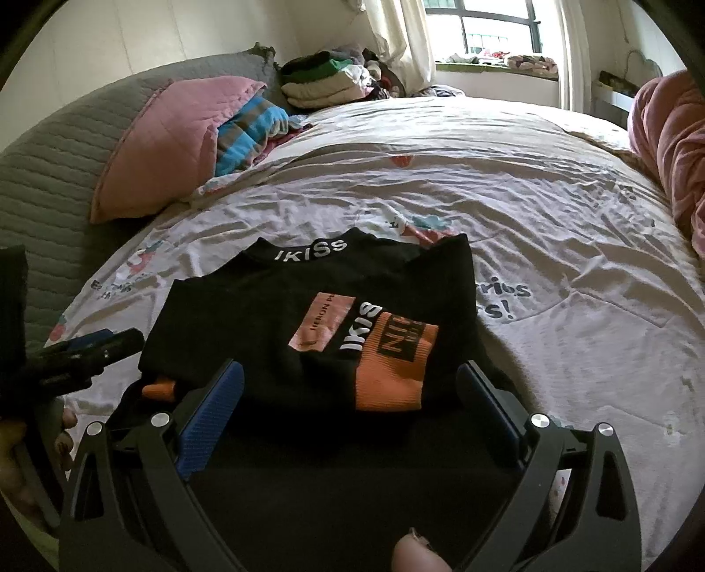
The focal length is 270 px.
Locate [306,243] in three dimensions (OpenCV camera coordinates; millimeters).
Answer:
(-59, -63, 367)

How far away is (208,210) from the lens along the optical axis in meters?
0.542

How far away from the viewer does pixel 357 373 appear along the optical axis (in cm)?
19.5

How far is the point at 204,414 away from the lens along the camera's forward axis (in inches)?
2.92

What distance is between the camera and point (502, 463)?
0.063 m

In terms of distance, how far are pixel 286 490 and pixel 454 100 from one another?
1.567 meters

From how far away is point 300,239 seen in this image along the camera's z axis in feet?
1.226

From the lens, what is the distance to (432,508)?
0.121 metres

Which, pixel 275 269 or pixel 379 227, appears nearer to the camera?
pixel 275 269

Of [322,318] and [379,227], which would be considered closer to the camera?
[322,318]

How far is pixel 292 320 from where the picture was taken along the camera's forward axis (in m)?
0.255

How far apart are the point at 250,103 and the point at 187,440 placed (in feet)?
3.164

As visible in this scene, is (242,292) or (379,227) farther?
(379,227)

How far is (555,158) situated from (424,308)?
529 millimetres

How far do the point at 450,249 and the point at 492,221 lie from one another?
0.348 feet

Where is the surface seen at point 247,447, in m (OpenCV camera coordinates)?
(-0.079, 0.123, 0.172)

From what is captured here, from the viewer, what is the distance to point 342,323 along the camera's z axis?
23.9 cm

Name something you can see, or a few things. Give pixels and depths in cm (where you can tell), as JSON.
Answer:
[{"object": "orange-and-black sleeve", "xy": [391, 365], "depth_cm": 20.0}, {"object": "pink pillow", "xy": [167, 141], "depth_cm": 50.9}, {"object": "window", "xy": [493, 26]}, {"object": "crumpled strawberry-print sheet", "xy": [550, 219], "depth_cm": 29.1}]
